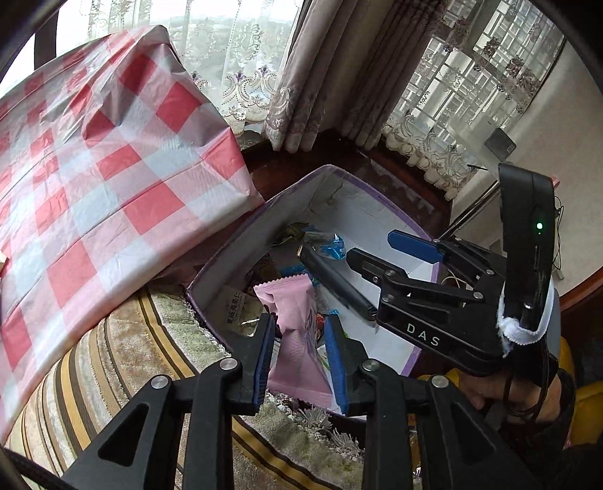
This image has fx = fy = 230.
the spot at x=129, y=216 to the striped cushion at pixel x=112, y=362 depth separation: 84 millimeters
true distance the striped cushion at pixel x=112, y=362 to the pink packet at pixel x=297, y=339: 121 millimeters
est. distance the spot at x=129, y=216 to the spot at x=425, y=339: 265 millimeters
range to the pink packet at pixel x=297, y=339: 105 millimeters
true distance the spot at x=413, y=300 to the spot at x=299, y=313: 66 millimeters
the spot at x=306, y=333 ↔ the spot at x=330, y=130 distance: 1670 millimeters
